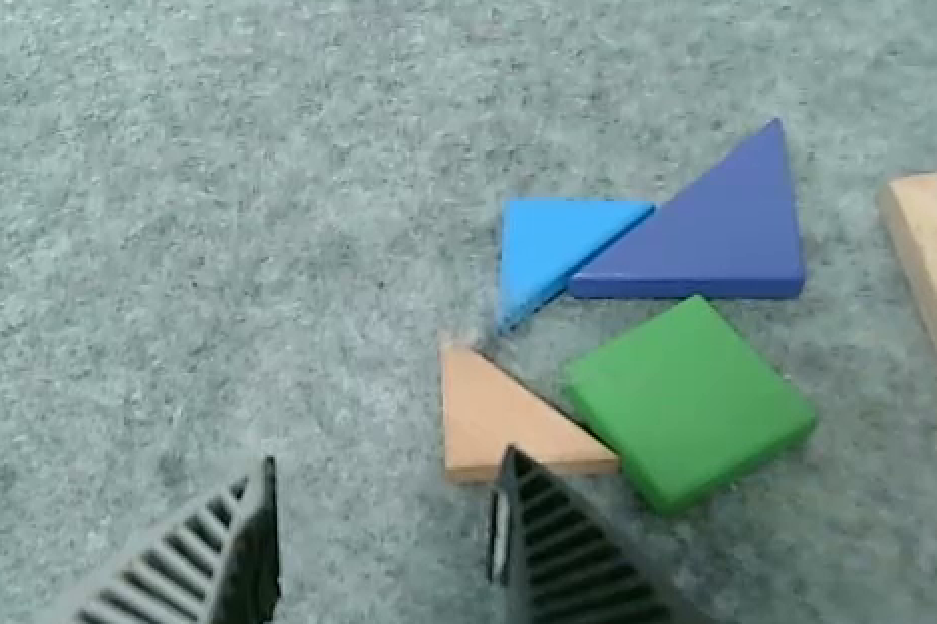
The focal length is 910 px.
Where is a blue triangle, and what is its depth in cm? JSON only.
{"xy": [723, 239], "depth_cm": 19.3}
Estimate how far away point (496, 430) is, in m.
0.175
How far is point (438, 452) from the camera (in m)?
0.177
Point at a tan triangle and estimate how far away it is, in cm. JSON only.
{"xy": [490, 410], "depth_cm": 17.8}
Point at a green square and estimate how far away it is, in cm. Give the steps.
Position in the image: (675, 394)
Edge pixels: (646, 324), (732, 478)
Size in pixels = sqrt((732 - 646)^2 + (478 - 324)^2) = 176 px
True size ≈ 3.2 cm
Distance = focal length * true size / size in pixels = 910 * 3.2 / 176 = 16.5 cm
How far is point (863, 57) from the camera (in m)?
0.221
